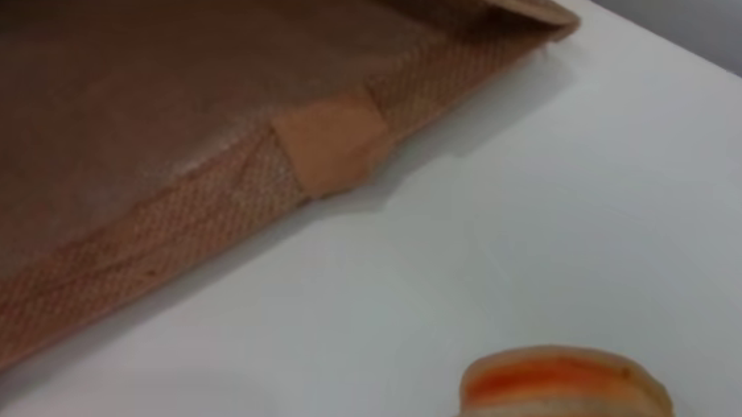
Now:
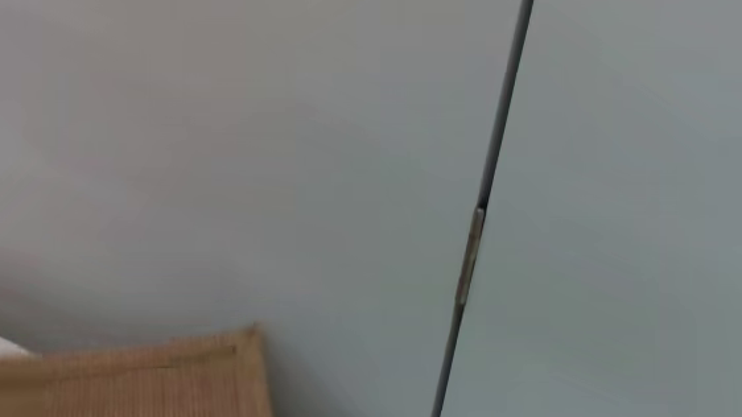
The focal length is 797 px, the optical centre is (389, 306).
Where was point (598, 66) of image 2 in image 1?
out of view
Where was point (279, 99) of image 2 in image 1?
out of view
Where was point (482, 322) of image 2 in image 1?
out of view
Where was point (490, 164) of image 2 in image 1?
out of view
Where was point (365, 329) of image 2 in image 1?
out of view
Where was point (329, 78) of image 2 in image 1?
out of view
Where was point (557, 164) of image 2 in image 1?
out of view
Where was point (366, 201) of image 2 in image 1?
out of view
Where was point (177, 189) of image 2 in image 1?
out of view
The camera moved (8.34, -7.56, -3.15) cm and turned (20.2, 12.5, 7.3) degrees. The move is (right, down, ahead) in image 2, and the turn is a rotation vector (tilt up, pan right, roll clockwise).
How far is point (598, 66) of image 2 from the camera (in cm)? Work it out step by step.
Same point in image 1: out of view, so can't triangulate
Depth by eye: about 26.7 cm
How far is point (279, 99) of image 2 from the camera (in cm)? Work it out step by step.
Same point in image 1: out of view, so can't triangulate
Depth by eye: about 33.2 cm
